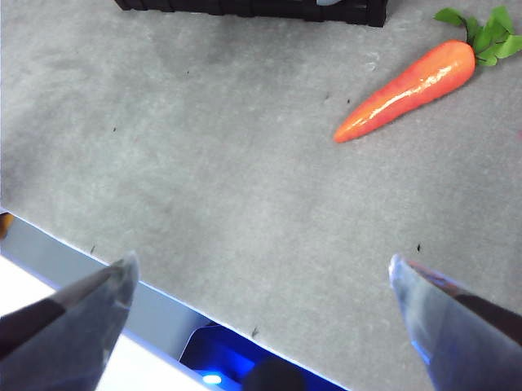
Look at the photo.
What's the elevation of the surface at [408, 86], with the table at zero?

It's 30 millimeters up.

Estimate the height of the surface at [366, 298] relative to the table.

It's 0 millimeters up.

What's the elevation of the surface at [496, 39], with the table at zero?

It's 27 millimeters up.

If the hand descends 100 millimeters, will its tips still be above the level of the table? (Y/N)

Y

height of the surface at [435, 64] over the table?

It's 36 millimeters up.

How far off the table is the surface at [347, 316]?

Its height is 0 millimeters.

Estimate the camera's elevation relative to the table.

The camera is at 336 millimeters.

